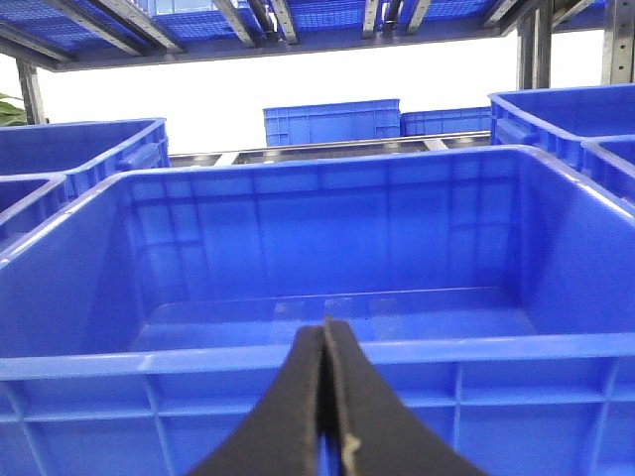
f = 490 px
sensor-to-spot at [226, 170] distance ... 19.8 inches
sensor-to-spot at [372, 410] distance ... 3.0 inches
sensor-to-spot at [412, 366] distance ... 8.4 inches
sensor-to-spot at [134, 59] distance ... 83.0 inches
